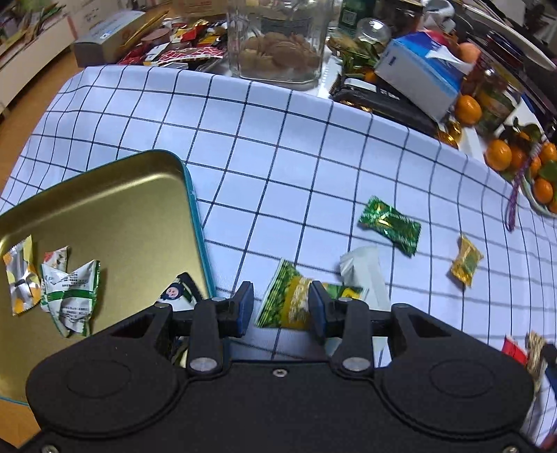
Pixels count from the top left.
Between the spot at (99, 260) and the spot at (484, 142), the more distant from the lens is the spot at (484, 142).
From the viewpoint of this photo, the spot at (83, 136) is 0.215 m away.
Between the spot at (492, 242) and the spot at (291, 316), the one more in the foreground is the spot at (291, 316).
